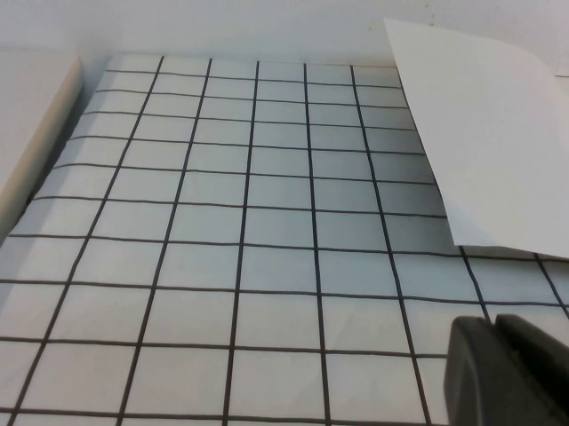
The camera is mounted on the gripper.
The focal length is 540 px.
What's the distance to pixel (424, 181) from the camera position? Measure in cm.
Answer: About 45.3 centimetres from the camera.
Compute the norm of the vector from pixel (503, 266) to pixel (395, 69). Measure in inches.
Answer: Estimated: 12.3 inches.
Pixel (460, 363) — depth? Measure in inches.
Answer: 4.1 inches.
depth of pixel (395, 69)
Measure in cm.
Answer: 61.5 centimetres.
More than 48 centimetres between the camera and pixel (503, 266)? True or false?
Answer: false
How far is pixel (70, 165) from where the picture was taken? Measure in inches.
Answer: Maybe 17.2 inches.
